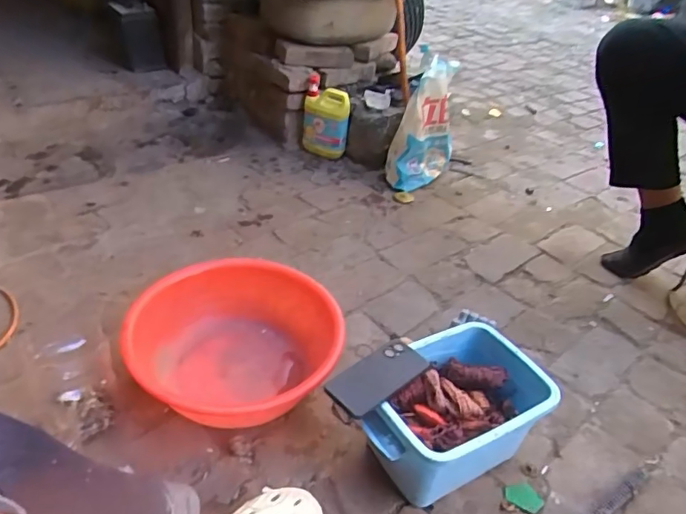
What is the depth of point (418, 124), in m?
1.475
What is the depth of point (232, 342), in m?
0.886
